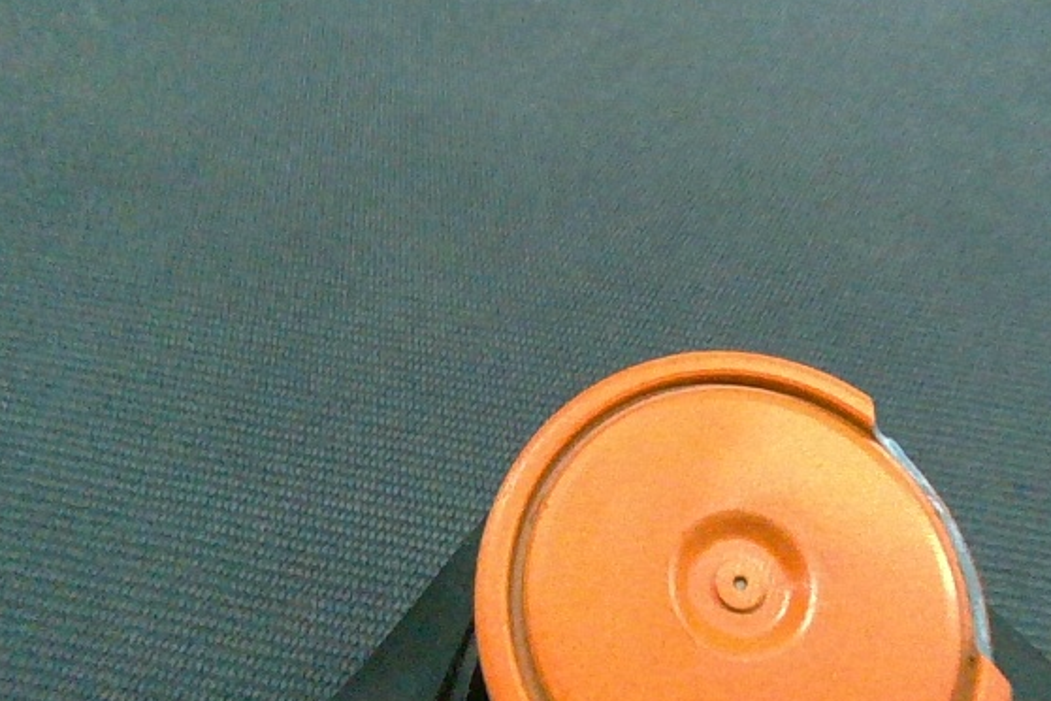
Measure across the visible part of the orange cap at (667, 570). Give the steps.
Real size ≈ 4.5 cm
Edges: (479, 570), (972, 570)
Size in pixels = 972 − 479 = 493 px
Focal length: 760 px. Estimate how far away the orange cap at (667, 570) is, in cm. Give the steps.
Distance from the camera = focal length × real size / size in pixels = 760 × 4.5 / 493 = 6.9 cm
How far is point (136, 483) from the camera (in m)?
0.159
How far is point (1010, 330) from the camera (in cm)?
19.4
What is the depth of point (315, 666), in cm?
14.0
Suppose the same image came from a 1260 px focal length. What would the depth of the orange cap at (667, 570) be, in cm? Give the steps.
Distance from the camera = focal length × real size / size in pixels = 1260 × 4.5 / 493 = 11.5 cm
